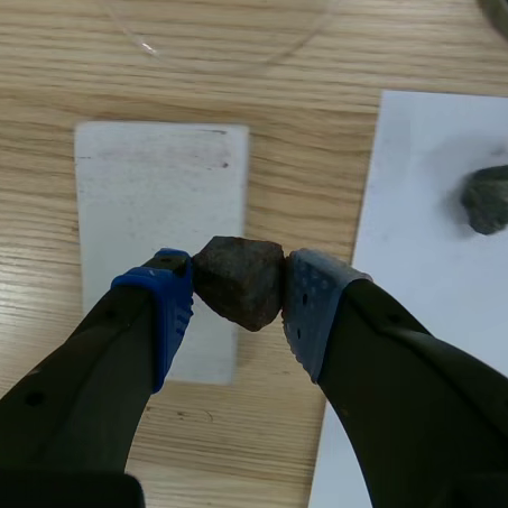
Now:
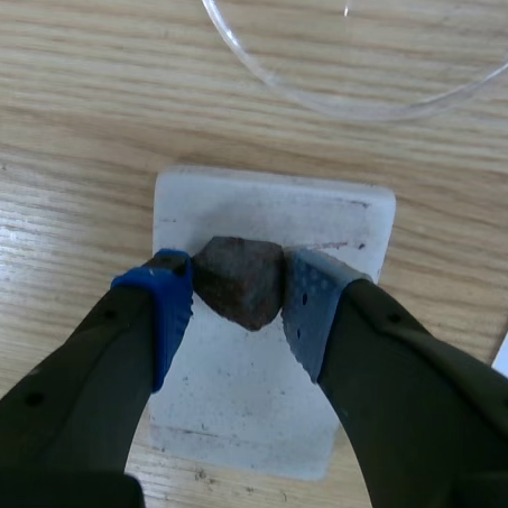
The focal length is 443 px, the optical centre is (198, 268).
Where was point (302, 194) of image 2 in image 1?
[179, 130]
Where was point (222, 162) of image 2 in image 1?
[127, 117]
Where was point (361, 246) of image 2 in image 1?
[225, 165]
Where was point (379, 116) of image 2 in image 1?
[233, 73]
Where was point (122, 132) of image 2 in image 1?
[53, 100]
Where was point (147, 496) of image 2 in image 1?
hidden
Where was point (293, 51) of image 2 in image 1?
[167, 31]
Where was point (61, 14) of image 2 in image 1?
[4, 15]
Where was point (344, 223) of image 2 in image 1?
[212, 149]
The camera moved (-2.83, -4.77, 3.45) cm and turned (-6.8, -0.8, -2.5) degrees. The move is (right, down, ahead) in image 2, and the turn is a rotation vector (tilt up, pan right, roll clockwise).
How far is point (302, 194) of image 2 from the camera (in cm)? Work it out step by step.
Same point in image 1: (179, 130)
Lens distortion: small
With the camera's turn undone = (179, 130) rotated by (6.8, 0.8, 2.5) degrees = (192, 69)
Parallax in y = 69 − 194 = -125 px
Pixels from centre = 69 − 268 = -199 px
Depth = (focal length × move down − pixels from centre × move ahead) ÷ parallax = (443 × (-4.77) − (-199) × 3.45) ÷ (-125) = (-2113.11 − (-686.55)) ÷ (-125) = -1426.56 ÷ (-125) = 11.4 cm
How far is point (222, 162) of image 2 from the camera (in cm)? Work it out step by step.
Same point in image 1: (127, 117)
Lens distortion: small
With the camera's turn undone = (127, 117) rotated by (6.8, 0.8, 2.5) degrees = (138, 53)
Parallax in y = 53 − 162 = -109 px
Pixels from centre = 53 − 268 = -215 px
Depth = (focal length × move down − pixels from centre × move ahead) ÷ parallax = (443 × (-4.77) − (-215) × 3.45) ÷ (-109) = (-2113.11 − (-741.75)) ÷ (-109) = -1371.36 ÷ (-109) = 12.6 cm
